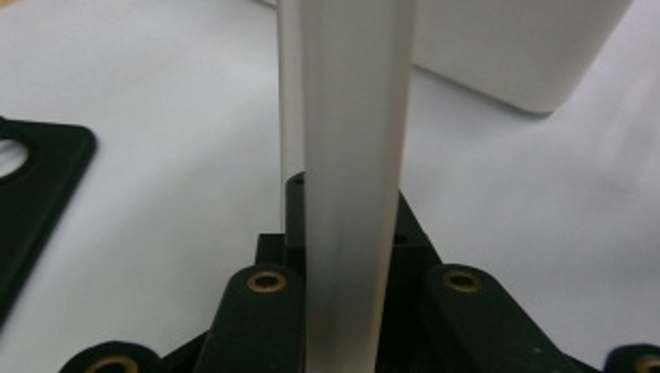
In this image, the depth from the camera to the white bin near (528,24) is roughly 0.25 metres.
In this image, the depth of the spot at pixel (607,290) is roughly 0.22 metres.
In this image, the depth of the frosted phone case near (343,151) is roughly 0.06 metres.
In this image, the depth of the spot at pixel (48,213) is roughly 0.21 metres.
